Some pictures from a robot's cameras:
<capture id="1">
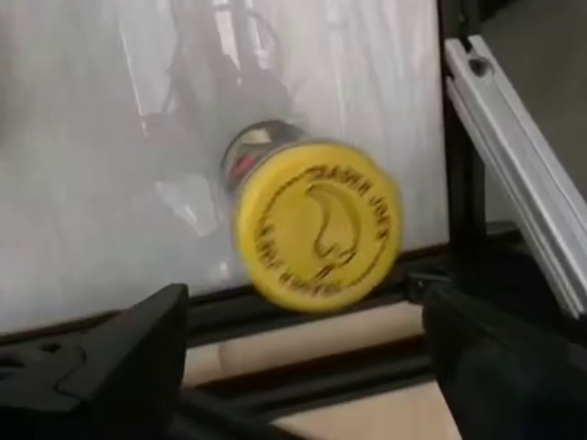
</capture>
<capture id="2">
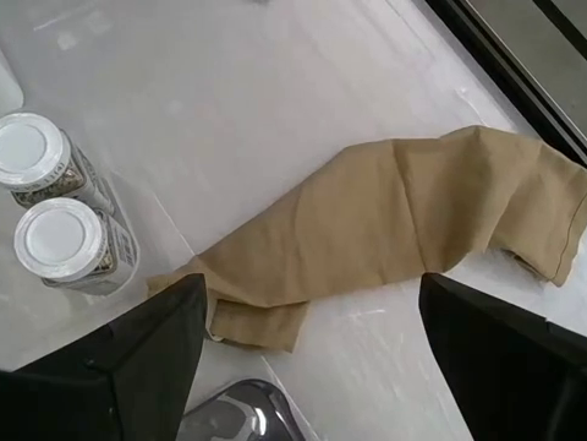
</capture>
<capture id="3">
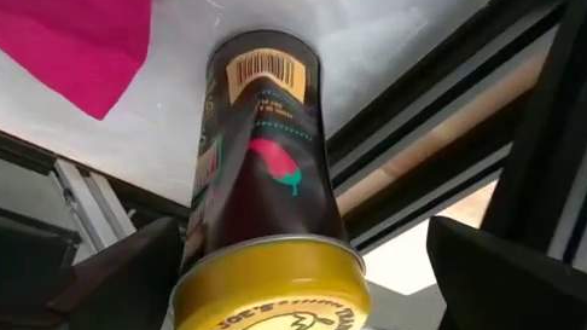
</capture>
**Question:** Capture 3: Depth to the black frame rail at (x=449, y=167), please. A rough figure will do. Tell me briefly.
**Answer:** It's about 21 centimeters away.

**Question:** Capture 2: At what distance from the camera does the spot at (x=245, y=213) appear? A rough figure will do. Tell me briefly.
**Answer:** Depth: 34 centimeters.

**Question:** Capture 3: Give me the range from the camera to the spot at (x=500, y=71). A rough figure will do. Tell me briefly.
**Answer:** About 16 centimeters.

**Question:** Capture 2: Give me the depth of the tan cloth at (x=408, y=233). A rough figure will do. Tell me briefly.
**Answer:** The camera is 35 centimeters from the tan cloth at (x=408, y=233).

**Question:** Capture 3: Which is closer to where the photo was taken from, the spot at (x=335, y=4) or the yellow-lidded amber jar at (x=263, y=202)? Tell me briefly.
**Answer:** That's the yellow-lidded amber jar at (x=263, y=202).

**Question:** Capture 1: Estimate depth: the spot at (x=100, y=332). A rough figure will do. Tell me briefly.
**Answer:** Somewhere near 8 centimeters.

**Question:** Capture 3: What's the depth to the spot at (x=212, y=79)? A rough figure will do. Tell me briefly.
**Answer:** It's about 15 centimeters away.

